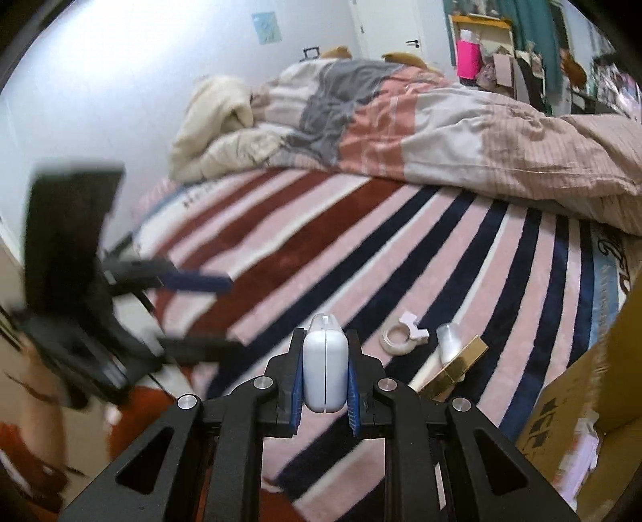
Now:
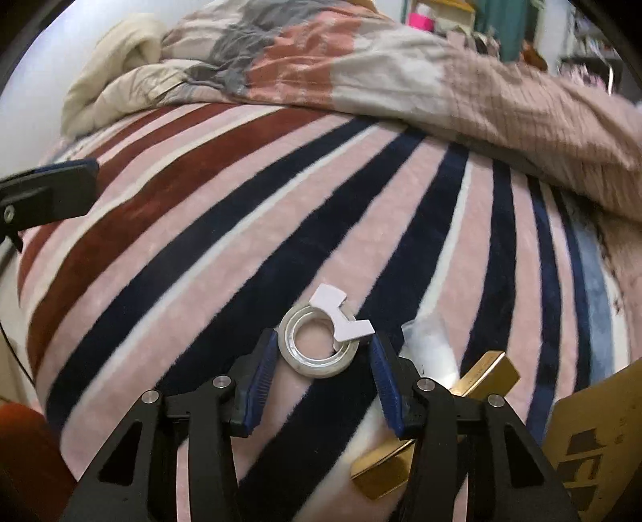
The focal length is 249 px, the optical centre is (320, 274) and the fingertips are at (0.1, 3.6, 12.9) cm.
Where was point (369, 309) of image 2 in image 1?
[425, 323]
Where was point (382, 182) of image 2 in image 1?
[438, 245]
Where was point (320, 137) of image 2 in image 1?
[400, 208]
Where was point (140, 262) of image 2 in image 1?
[294, 295]
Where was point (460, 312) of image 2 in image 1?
[474, 326]
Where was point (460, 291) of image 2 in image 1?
[477, 314]
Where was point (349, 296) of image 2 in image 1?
[416, 317]
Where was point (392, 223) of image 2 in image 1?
[442, 273]
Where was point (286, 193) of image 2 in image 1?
[381, 256]
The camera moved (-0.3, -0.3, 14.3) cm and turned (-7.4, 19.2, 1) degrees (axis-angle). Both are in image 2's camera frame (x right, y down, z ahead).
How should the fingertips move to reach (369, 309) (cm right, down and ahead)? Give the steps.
In image 1: (425, 323)
Lens distortion: too large to triangulate
Estimated depth ≈ 14.0 cm
Right of the camera = (x − centre x) × depth / focal length = (369 − 320) × 14.0 / 249 = 2.8 cm
Down from the camera = (y − centre y) × depth / focal length = (309 − 274) × 14.0 / 249 = 2.0 cm
From the fingertips = (right, down, depth) − fingertips = (2.8, 2.0, 14.0) − (0.1, 3.6, 12.9) = (2.7, -1.6, 1.1) cm
Would closing now pinch that exact spot? maybe
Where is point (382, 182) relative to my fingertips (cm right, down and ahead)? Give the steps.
In image 1: (438, 245)
Lens distortion: too large to triangulate
Estimated depth ≈ 21.0 cm
Right of the camera ≈ 5.7 cm
Down from the camera ≈ -8.3 cm
From the fingertips = (right, down, depth) − fingertips = (5.7, -8.3, 21.0) − (0.1, 3.6, 12.9) = (5.6, -11.9, 8.1) cm
Would closing now pinch that exact spot? no
